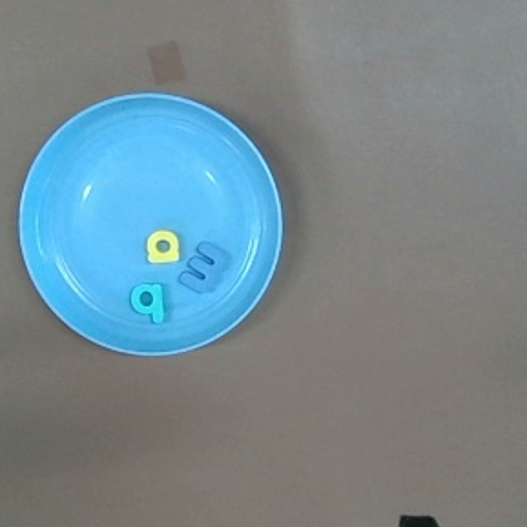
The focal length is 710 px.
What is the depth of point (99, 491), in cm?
58.5
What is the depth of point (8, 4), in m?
0.534
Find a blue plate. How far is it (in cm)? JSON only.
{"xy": [152, 228], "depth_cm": 55.1}
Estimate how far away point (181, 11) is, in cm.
53.5
